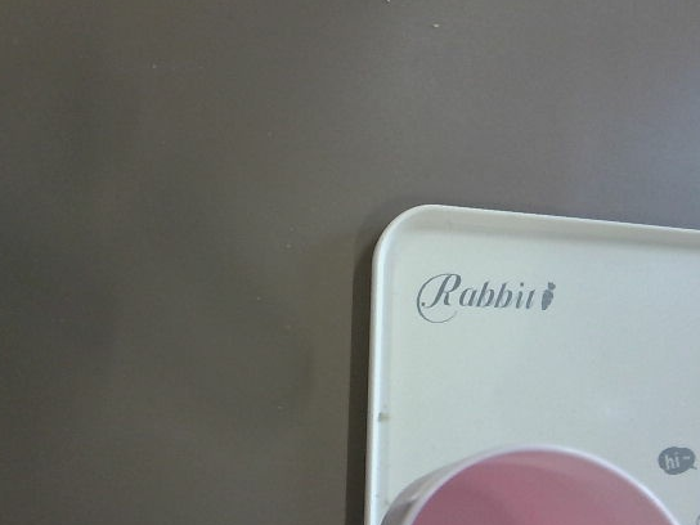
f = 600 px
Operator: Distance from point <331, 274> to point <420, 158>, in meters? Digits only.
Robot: 0.085
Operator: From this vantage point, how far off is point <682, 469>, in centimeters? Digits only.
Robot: 36.6
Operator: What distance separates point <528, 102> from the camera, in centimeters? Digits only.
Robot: 36.5
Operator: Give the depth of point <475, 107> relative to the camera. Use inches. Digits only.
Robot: 13.9
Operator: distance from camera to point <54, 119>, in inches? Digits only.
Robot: 11.1
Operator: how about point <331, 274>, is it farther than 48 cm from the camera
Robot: No.
